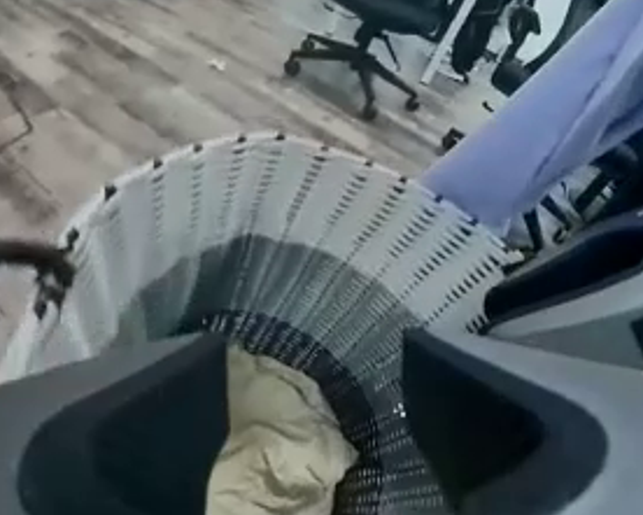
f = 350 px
Compute the depth of point (439,189) in camera coordinates. [metres]
Answer:
0.327
Next: point (564,40) or point (471,64), which is closer to the camera?
Answer:
point (564,40)
Estimate the camera's range to point (164,103). [metres]
Answer:
0.870
the depth at point (357,353)? [metres]
Answer:
0.476
How far away does point (40,171) sit from the point where this was shot? [metres]
Answer:
0.585
How far does point (236,387) lie from the point of view of this shot? [metres]
Answer:
0.481
Roughly how far is point (471,64) from point (357,353) in the actual scene? [metres]
Answer:
2.591
Find the real distance, not the image one, between point (164,103) and point (564,40). [metres]
Answer:
1.514
